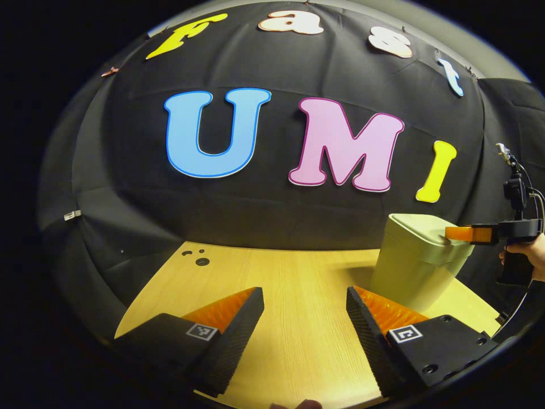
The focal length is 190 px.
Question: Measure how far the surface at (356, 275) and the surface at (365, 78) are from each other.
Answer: Straight line: 77.9 centimeters.

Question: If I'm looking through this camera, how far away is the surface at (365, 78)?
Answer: It's about 40.3 centimeters away.

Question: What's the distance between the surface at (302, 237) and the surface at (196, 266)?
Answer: About 41.0 centimeters apart.

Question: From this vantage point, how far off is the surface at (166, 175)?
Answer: It's 53.4 centimeters away.

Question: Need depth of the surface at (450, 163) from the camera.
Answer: Somewhere near 47.7 centimeters.

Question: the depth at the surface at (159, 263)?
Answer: I'd say 60.2 centimeters.

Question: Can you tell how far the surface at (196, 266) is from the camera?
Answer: It's roughly 58.0 centimeters from the lens.

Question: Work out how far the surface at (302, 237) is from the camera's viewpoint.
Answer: About 64.3 centimeters from the camera.

